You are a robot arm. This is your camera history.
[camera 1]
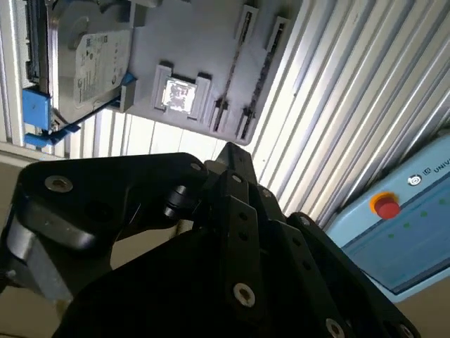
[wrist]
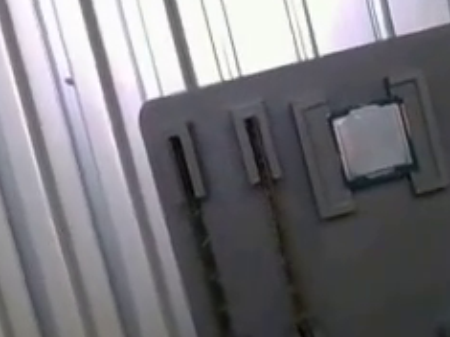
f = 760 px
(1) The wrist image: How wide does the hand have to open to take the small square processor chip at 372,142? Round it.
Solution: Looks like 3 cm.
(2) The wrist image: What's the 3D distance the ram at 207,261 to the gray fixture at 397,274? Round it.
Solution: The distance is about 9 cm.
